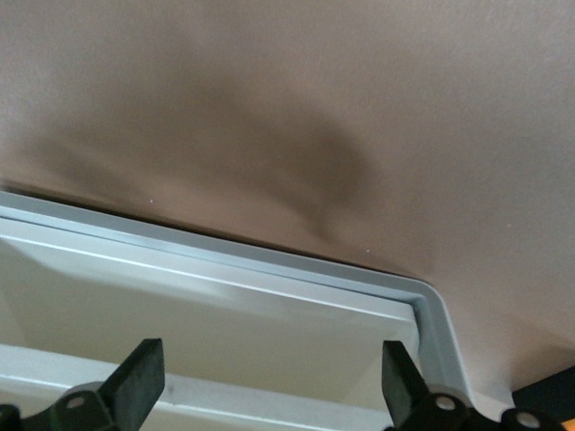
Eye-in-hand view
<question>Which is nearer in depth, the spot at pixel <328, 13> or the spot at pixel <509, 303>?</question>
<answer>spot at pixel <328, 13></answer>
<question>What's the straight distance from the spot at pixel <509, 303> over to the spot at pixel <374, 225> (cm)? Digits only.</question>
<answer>10.9</answer>
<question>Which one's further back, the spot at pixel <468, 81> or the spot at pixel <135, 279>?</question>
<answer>spot at pixel <135, 279></answer>
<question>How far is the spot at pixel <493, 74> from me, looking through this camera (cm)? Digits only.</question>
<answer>14.6</answer>
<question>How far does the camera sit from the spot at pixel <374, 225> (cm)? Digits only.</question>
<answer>20.3</answer>
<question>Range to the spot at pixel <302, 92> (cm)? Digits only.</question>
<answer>16.0</answer>
